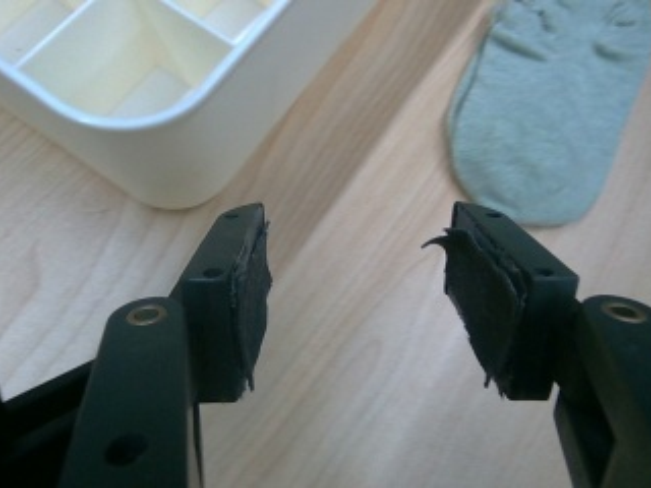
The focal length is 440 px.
Operator: Distance of the spot at pixel 25,362 from the lens (millimeters)? Format: JSON
Robot: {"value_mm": 159}
Operator: How far does the camera sit from the spot at pixel 635,297 (millimeters)? Format: JSON
Robot: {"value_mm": 195}
Operator: Which is farther from the spot the photo was taken from, the spot at pixel 45,228 or the spot at pixel 202,346? Format: JSON
Robot: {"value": "spot at pixel 45,228"}
Operator: Nearer to camera: the spot at pixel 114,299, or the spot at pixel 432,123? Format: JSON
Robot: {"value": "spot at pixel 114,299"}
Operator: Give me the depth of the spot at pixel 222,344. [millimeters] Format: JSON
Robot: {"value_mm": 80}
